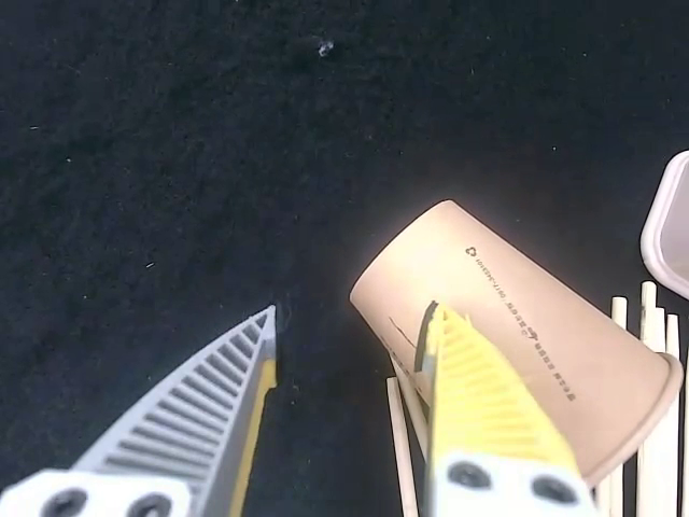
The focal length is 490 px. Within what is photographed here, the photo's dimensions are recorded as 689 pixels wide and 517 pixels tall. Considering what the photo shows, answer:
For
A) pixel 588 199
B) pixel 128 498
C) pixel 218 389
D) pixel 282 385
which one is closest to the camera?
pixel 128 498

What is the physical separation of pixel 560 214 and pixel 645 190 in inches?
1.73

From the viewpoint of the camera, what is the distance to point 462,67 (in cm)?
22.4

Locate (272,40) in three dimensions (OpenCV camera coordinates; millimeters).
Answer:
(-26, -93, 216)

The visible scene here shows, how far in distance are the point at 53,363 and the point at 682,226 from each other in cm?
25.8

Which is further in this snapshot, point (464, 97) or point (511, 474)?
point (464, 97)

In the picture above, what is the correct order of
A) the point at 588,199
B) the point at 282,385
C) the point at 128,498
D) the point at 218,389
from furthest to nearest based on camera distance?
the point at 588,199, the point at 282,385, the point at 218,389, the point at 128,498

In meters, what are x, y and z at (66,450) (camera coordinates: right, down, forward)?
(-0.097, 0.072, 0.179)

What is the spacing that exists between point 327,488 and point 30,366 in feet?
0.394

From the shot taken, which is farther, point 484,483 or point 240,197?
point 240,197

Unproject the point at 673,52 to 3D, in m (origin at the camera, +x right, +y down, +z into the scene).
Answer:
(0.168, -0.098, 0.240)

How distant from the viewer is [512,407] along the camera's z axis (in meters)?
0.092

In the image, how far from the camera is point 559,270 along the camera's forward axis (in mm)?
212

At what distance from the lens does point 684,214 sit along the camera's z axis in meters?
0.209

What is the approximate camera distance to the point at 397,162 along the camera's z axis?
0.213m

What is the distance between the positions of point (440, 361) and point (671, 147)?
195mm

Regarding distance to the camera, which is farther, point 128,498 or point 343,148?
point 343,148

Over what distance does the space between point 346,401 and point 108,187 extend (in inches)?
5.01

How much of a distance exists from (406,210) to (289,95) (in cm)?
7.1

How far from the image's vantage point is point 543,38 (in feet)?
0.762

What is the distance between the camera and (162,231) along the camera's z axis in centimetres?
19.7

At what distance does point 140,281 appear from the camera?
0.631ft

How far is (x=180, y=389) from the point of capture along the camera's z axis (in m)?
0.096
